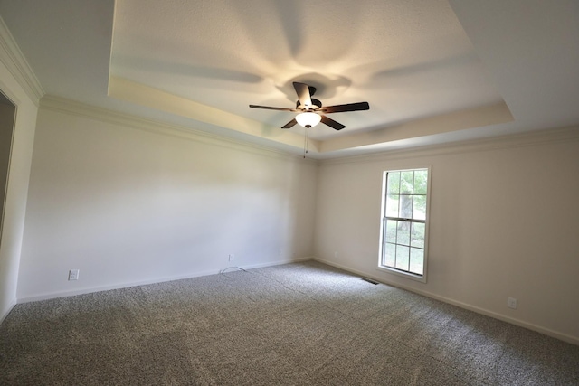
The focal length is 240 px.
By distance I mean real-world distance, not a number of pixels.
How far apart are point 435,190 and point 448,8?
284 centimetres

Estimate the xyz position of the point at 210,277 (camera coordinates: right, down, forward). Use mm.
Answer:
(-1295, 1377, 3971)

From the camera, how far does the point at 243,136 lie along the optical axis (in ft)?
13.3

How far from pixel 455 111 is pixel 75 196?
485cm

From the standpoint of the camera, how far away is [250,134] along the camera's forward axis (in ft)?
12.7

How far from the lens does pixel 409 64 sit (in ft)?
7.01

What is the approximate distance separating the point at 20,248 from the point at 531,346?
5.52m

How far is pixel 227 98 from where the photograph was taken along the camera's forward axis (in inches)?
121

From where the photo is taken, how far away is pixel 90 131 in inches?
121

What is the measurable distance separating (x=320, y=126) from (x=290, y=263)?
2.90m

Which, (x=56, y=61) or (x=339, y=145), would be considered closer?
(x=56, y=61)

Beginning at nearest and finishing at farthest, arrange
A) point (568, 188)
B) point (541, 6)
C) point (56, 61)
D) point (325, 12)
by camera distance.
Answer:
point (541, 6)
point (325, 12)
point (56, 61)
point (568, 188)

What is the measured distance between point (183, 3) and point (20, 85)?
1.87m

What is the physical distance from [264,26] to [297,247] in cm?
437

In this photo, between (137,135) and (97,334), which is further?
(137,135)

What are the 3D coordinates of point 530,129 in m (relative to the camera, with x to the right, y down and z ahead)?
(2.87, -0.75, 2.89)

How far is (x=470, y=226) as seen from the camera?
341cm

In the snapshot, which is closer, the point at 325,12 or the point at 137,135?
the point at 325,12

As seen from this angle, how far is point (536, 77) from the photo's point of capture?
1825 mm

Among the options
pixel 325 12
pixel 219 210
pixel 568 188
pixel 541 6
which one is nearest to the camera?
pixel 541 6

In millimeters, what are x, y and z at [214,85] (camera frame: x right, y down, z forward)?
(-845, -1218, 2746)

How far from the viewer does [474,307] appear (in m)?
3.28

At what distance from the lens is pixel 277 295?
3.39 meters
